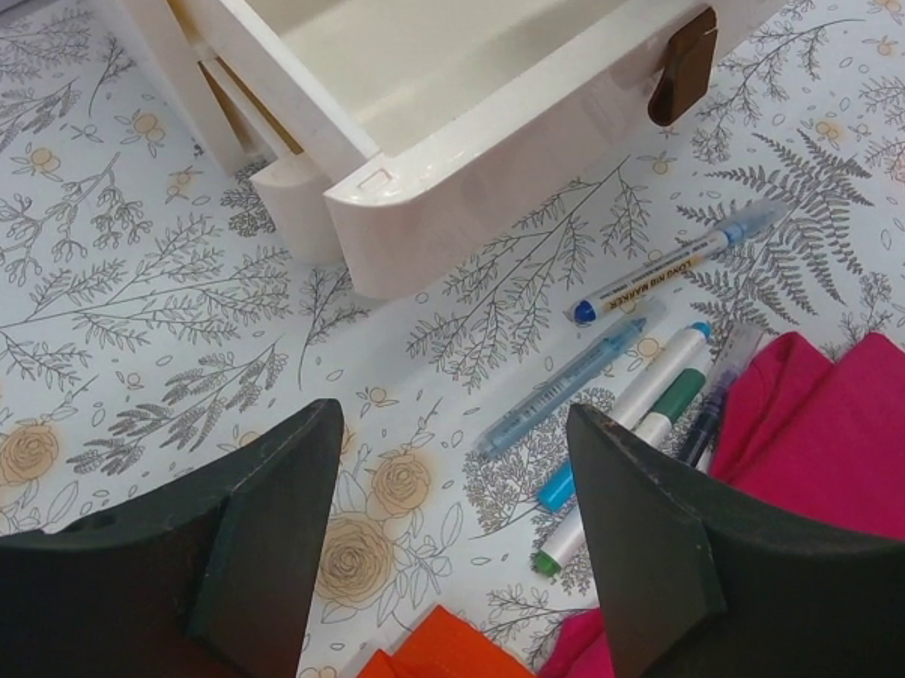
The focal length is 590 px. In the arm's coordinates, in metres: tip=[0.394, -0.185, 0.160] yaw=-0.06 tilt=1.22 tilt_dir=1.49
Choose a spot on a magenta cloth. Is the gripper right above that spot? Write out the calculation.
Magenta cloth: at (839, 444)
Spot straight below the gripper: (441, 478)
Gap right in the image ≈ 0.186 m
Gap up in the image ≈ 0.014 m
Image right, in the arm's axes = (cos(yaw), sin(yaw)) = (cos(-0.06), sin(-0.06)) = (0.998, -0.060)
Image up, in the arm's axes = (-sin(yaw), cos(yaw)) = (0.060, 0.998)
Move = gap right × image right + gap up × image up = 0.186 × (0.998, -0.060) + 0.014 × (0.060, 0.998) = (0.186, 0.003) m
Goal = tip + move = (0.394, -0.185) + (0.186, 0.003) = (0.580, -0.182) m
Distance to move = √(0.186² + 0.003²) = 0.186 m
Lined up (within 0.02 m)? 0.186 ≥ 0.02, so no
